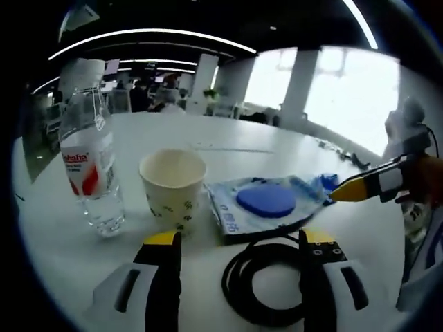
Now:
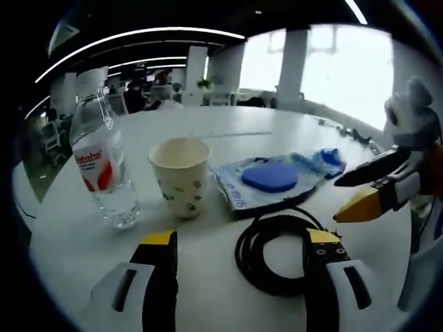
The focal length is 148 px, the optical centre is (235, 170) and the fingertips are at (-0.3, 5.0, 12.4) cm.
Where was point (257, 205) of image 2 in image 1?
[250, 231]
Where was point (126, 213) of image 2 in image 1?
[112, 220]
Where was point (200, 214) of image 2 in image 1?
[189, 234]
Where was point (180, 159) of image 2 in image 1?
[172, 176]
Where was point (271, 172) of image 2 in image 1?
[268, 195]
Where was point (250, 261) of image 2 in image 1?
[238, 289]
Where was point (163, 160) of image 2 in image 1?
[153, 175]
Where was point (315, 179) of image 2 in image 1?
[314, 206]
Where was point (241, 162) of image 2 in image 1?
[238, 181]
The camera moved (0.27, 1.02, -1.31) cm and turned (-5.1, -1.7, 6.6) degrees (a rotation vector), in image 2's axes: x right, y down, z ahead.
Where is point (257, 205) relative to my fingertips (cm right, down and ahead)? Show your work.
Match in image 1: (250, 231)
Lens distortion: small
Corrected for the turn = (250, 231) rotated by (5.1, 1.7, -6.6) degrees = (260, 214)
Disparity in y = 214 - 205 = 9 px, too small to triangulate
Depth: about 18.3 cm
Right of the camera: about 2.7 cm
Down from the camera: about 4.5 cm
From the fingertips = (right, down, depth) - fingertips = (2.7, 4.5, 18.3) - (-0.3, 5.0, 12.4) = (3.0, -0.5, 5.9) cm
Between the fingers? no
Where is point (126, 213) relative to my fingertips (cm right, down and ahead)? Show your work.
Match in image 1: (112, 220)
Lens distortion: too large to triangulate
Depth: about 13.0 cm
Right of the camera: about -12.7 cm
Down from the camera: about 5.0 cm
From the fingertips = (right, down, depth) - fingertips = (-12.7, 5.0, 13.0) - (-0.3, 5.0, 12.4) = (-12.4, 0.0, 0.6) cm
Between the fingers? no
